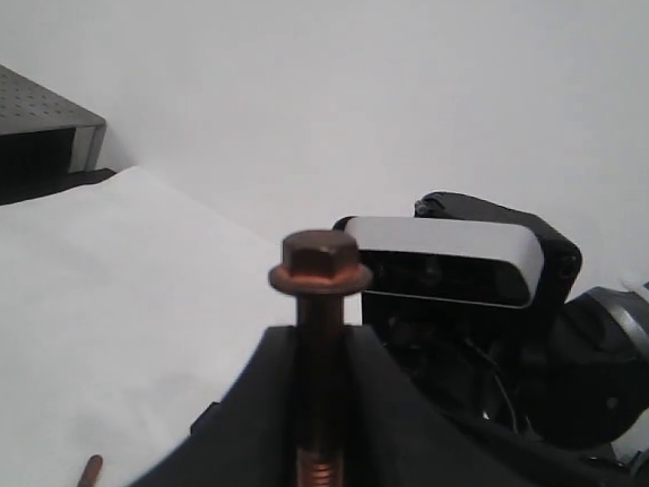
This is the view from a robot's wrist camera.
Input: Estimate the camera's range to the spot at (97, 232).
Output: I'd estimate 25.6 inches.
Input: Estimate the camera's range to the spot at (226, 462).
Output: I'd estimate 2.8 inches.
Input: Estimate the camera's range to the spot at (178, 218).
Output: I'd estimate 30.1 inches.
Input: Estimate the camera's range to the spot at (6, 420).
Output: I'd estimate 15.3 inches.
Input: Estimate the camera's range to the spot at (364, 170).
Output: I'd estimate 29.2 inches.
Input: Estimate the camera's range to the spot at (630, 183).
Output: I'd estimate 25.9 inches.
